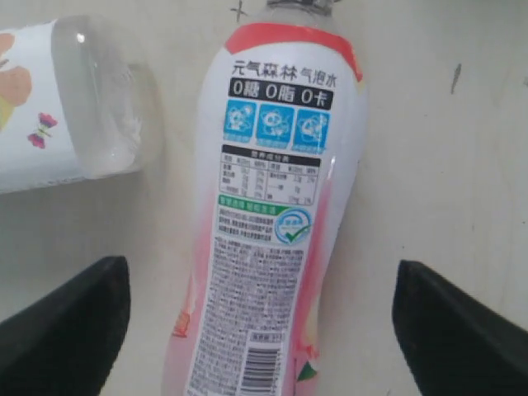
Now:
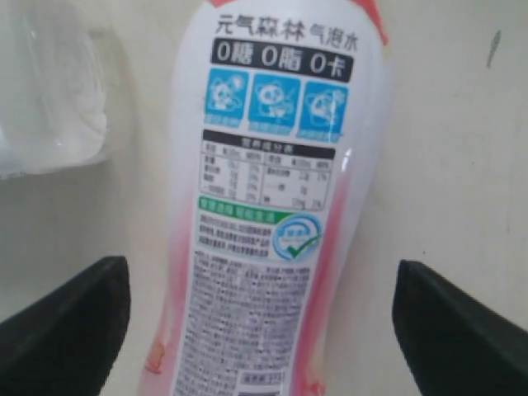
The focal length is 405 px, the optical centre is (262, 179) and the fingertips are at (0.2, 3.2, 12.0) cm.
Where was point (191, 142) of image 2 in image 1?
[213, 153]
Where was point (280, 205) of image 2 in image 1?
[279, 201]
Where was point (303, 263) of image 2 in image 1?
[298, 246]
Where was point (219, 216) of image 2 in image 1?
[234, 209]
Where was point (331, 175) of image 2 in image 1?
[318, 178]
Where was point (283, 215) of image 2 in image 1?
[282, 209]
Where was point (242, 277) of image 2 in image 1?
[251, 256]
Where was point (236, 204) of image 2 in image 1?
[247, 200]
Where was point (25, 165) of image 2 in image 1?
[84, 171]
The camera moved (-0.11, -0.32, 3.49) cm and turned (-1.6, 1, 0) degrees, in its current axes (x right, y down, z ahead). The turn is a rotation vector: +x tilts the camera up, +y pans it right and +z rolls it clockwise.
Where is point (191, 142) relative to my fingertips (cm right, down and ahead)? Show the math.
Same point in image 1: (213, 153)
Lens distortion: small
Without the rotation = (213, 153) rotated by (1.6, -1, 0) degrees = (206, 142)
Parallax in x = 206 - 191 = 15 px
Pixels from centre = 206 - 262 = -56 px
Depth = (focal length * move right - pixels from centre * move ahead) / parallax = (405 * (-0.11) - (-56) * 3.49) / 15 = (-44.55 - (-195.44)) / 15 = 150.89 / 15 = 10.1 cm
Right of the camera = (x - centre x) * depth / focal length = (191 - 262) * 10.1 / 405 = -1.8 cm
Down from the camera = (y - centre y) * depth / focal length = (142 - 179) * 10.1 / 405 = -0.9 cm
Offset = (right, down, depth) - fingertips = (-1.8, -0.9, 10.1) - (0.2, 3.2, 12.0) = (-2.0, -4.1, -1.9) cm
Would the fingertips close on that exact spot? no
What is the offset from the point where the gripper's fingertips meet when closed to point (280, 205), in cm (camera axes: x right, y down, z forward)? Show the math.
Same point in image 1: (279, 201)
Lens distortion: small
Without the rotation = (279, 201) rotated by (1.6, -1, 0) degrees = (272, 190)
Parallax in y = 190 - 205 = -15 px
Pixels from centre = 190 - 179 = 11 px
Depth = (focal length * move down - pixels from centre * move ahead) / parallax = (405 * (-0.32) - 11 * 3.49) / (-15) = (-129.6 - 38.39) / (-15) = -167.99 / (-15) = 11.2 cm
Right of the camera = (x - centre x) * depth / focal length = (280 - 262) * 11.2 / 405 = 0.5 cm
Down from the camera = (y - centre y) * depth / focal length = (205 - 179) * 11.2 / 405 = 0.7 cm
Offset = (right, down, depth) - fingertips = (0.5, 0.7, 11.2) - (0.2, 3.2, 12.0) = (0.3, -2.5, -0.8) cm
Would the fingertips close on that exact spot? no
